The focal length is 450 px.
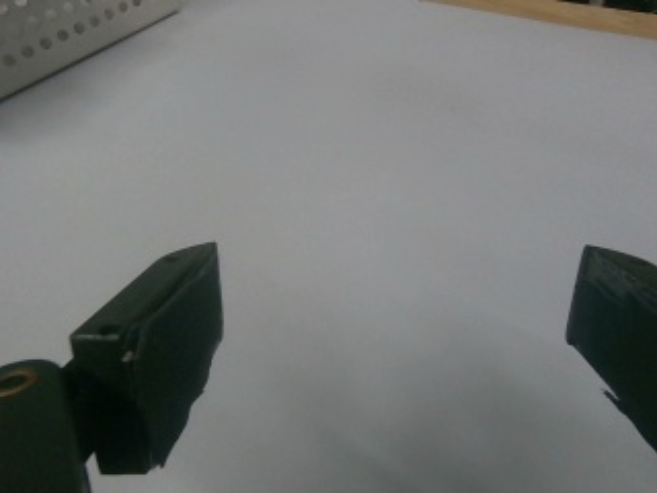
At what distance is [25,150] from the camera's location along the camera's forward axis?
0.981 feet

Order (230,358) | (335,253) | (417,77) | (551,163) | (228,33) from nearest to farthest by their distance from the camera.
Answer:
(230,358)
(335,253)
(551,163)
(417,77)
(228,33)

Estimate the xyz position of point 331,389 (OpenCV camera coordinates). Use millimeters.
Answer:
(1, 52, 163)

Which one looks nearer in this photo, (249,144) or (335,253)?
(335,253)

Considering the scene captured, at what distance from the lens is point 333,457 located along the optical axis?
0.148 m

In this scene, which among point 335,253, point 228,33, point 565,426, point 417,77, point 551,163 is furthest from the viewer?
point 228,33

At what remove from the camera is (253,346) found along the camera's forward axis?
0.179 meters

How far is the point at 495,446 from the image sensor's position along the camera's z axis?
14.3cm

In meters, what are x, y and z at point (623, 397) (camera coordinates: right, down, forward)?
(0.053, 0.027, 0.077)

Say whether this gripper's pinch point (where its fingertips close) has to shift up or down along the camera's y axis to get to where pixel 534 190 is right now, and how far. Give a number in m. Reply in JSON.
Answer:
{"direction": "up", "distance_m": 0.035}

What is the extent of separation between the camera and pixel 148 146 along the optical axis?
0.285 meters

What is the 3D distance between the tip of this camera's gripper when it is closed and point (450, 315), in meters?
0.077

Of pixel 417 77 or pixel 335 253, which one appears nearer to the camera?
pixel 335 253

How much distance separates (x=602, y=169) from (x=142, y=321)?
0.783 feet

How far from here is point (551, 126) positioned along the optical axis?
254 millimetres

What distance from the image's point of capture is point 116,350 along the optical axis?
2.52 inches

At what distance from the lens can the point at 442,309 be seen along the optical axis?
0.180 m

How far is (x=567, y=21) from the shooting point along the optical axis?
1.260ft

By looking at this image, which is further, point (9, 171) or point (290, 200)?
point (9, 171)

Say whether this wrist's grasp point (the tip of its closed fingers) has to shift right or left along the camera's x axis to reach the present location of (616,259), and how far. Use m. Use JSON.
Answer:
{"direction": "right", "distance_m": 0.039}

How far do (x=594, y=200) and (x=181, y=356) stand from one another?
21.0cm

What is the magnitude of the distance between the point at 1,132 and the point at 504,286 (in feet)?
1.123

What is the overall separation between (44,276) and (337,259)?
14.2cm

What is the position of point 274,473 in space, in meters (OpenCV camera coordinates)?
(-0.018, 0.074, 0.146)

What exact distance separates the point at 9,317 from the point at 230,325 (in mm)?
104

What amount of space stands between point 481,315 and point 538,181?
0.092m

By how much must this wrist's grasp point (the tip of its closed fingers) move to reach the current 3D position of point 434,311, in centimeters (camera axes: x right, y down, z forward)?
(2.9, 2.0, 6.8)
